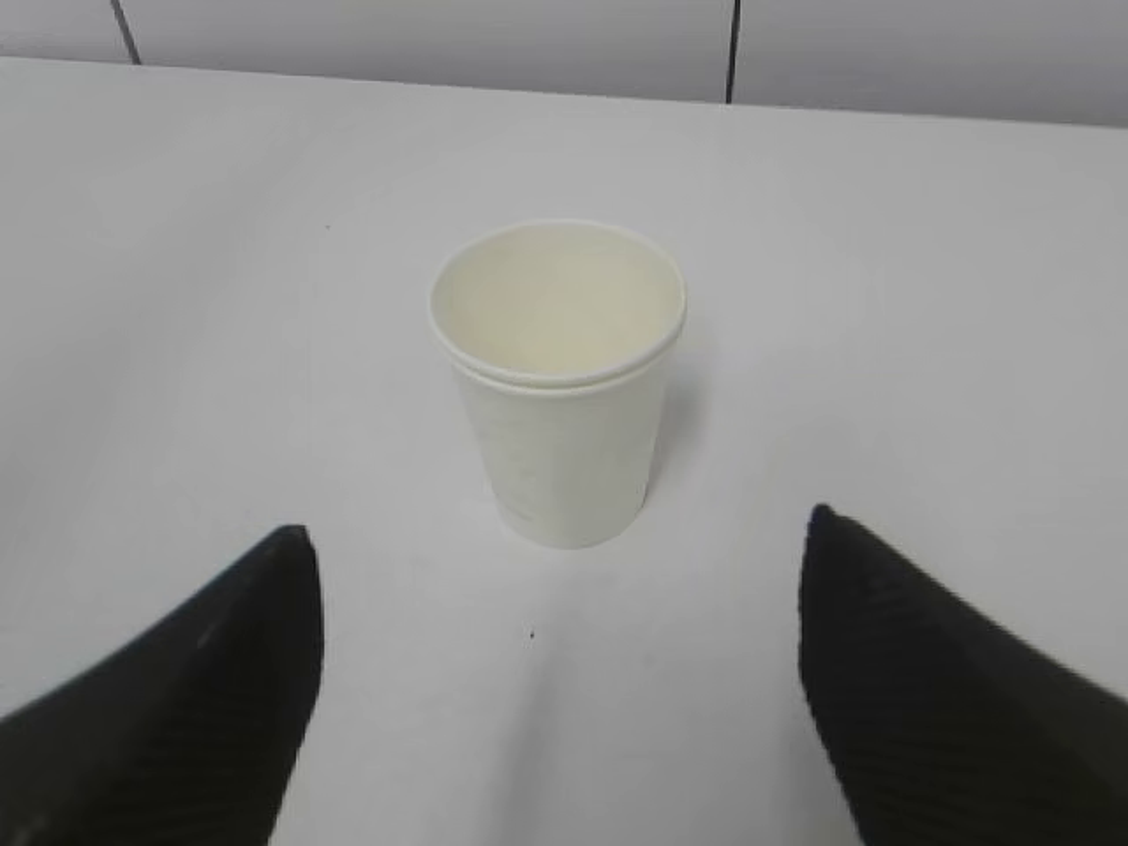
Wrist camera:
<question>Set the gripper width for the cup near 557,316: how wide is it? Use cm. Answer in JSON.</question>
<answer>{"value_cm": 6.2}</answer>
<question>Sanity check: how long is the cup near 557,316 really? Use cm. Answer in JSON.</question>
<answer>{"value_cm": 10.0}</answer>
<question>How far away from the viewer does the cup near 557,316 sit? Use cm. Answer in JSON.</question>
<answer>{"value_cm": 28.0}</answer>
